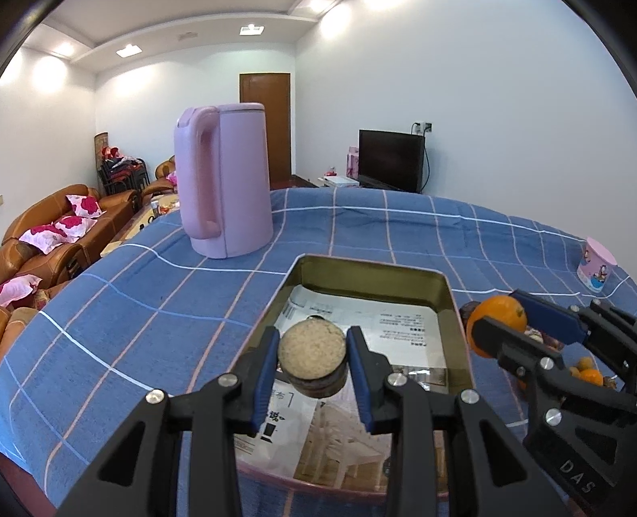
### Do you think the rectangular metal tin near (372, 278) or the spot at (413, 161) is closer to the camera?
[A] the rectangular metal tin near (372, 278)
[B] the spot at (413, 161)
A

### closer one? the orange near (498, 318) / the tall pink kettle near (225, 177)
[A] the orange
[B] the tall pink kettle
A

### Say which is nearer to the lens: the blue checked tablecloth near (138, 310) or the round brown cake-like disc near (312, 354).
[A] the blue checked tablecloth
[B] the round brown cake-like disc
B

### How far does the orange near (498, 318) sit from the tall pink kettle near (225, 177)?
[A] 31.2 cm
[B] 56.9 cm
A

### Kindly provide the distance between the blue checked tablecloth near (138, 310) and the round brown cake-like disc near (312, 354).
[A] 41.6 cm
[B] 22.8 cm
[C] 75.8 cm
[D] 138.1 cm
B

